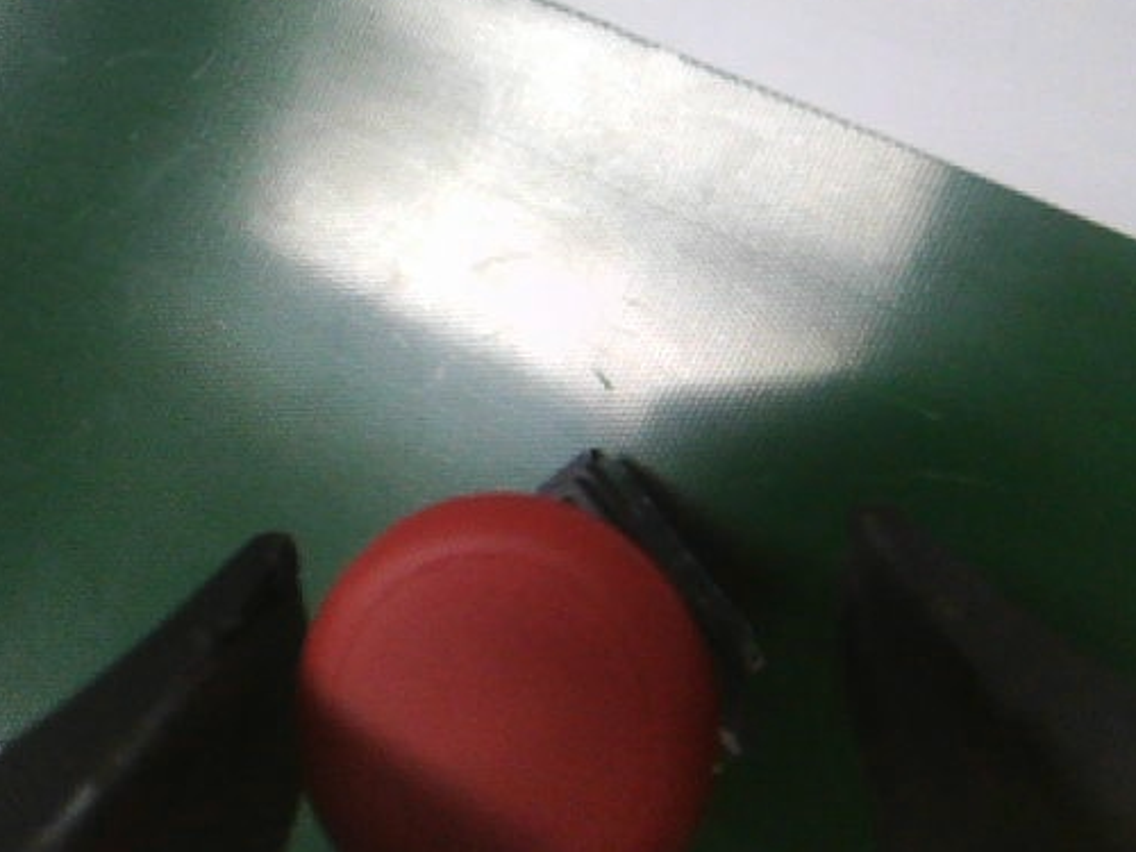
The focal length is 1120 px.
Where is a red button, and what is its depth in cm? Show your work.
Pixel: (510, 705)
Opposite edges: (303, 683), (714, 683)
Span in the image = 714 - 303 = 411 px
Actual span ≈ 3.5 cm
Depth = focal length × actual span / span in the image = 1120 × 3.5 / 411 = 9.5 cm
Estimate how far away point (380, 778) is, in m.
0.09
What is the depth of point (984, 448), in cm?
16.4
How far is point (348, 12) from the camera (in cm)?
19.1
